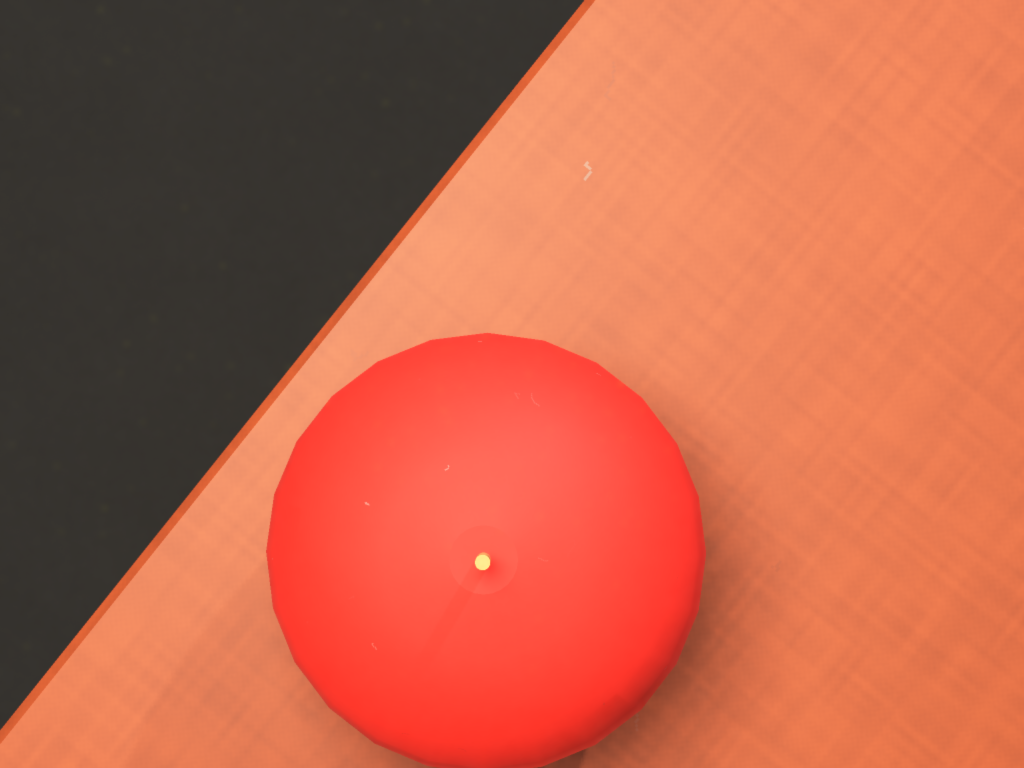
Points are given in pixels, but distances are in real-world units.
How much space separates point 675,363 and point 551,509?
83 millimetres

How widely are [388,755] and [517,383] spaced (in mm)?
100

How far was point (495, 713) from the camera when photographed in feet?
1.22

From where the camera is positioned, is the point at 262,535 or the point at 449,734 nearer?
the point at 449,734

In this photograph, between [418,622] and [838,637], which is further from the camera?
[838,637]

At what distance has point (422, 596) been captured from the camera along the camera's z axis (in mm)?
366

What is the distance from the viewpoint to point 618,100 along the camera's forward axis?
0.44 metres

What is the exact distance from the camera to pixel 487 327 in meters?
0.44

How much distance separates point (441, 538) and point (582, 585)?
2.5 centimetres

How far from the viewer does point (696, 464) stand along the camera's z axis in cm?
44.0

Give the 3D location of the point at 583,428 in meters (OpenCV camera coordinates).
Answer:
(0.012, 0.008, 0.375)

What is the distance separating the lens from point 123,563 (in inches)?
49.56

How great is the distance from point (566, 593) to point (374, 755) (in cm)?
9.0

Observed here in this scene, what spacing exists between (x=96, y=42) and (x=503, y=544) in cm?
96.6

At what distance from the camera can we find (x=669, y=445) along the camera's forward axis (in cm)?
39.0

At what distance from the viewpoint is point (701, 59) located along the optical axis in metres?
0.44

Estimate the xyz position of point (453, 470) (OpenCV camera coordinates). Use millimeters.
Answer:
(-10, 15, 367)

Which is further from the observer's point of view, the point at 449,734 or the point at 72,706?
the point at 72,706

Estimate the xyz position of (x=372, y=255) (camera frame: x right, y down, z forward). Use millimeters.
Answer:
(-82, -76, 1266)

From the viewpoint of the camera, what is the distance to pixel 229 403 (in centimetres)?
126.2

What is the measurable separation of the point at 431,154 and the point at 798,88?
0.83 metres
